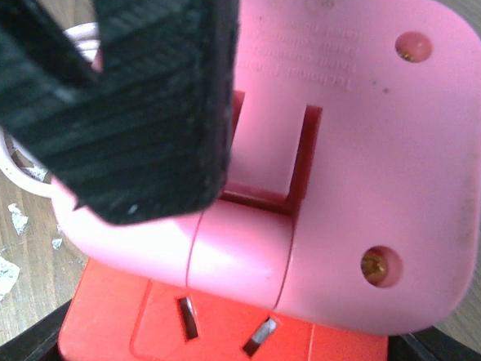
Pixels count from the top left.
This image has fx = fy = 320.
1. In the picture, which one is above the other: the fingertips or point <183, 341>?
The fingertips
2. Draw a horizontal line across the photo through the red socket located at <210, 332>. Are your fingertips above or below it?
Above
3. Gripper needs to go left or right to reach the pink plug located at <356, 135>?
Right
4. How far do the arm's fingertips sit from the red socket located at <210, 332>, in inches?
1.7 in
